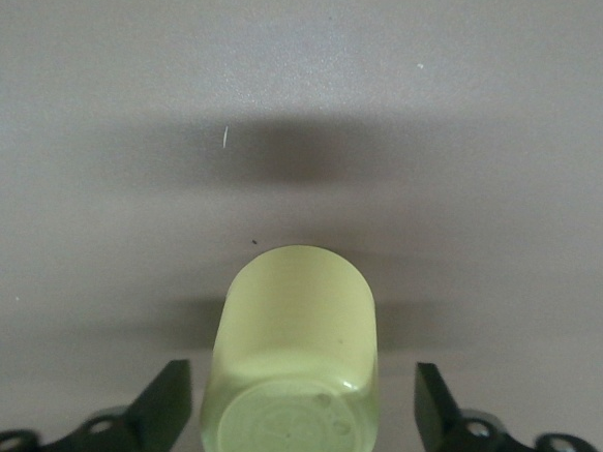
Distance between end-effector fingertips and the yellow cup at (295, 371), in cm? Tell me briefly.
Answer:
The yellow cup at (295, 371) sits 5.2 centimetres from the gripper's fingertips.
